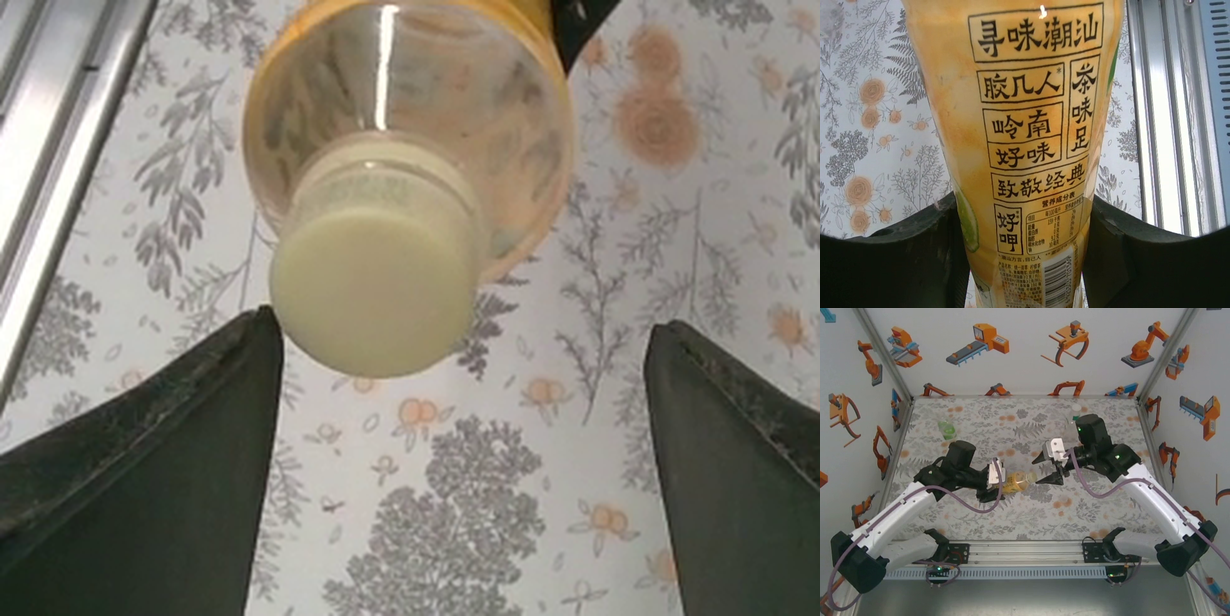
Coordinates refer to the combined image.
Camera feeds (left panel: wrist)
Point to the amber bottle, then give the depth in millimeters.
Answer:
(420, 46), 160 millimeters

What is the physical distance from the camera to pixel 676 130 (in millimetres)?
496

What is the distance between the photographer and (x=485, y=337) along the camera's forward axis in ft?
1.48

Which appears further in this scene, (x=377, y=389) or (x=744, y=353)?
(x=744, y=353)

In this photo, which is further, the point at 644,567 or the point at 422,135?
the point at 644,567

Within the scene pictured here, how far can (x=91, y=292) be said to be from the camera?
42.6cm

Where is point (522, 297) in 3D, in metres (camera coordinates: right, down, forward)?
(0.053, -0.005, 0.458)

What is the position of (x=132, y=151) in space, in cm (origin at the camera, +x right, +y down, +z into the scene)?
(-12.4, -7.1, 44.4)

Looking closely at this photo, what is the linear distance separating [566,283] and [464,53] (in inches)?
12.24

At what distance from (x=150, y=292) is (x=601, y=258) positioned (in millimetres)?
209

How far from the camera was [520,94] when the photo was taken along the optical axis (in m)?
0.17

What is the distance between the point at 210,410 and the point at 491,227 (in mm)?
75

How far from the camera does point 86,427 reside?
10.3 centimetres

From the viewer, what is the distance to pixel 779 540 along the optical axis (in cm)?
8.8

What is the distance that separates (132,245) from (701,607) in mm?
358

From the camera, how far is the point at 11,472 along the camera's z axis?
91mm

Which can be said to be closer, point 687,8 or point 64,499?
point 64,499

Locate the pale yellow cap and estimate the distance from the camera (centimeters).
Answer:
(380, 278), 13.7 centimeters

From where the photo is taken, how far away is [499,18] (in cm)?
16.3
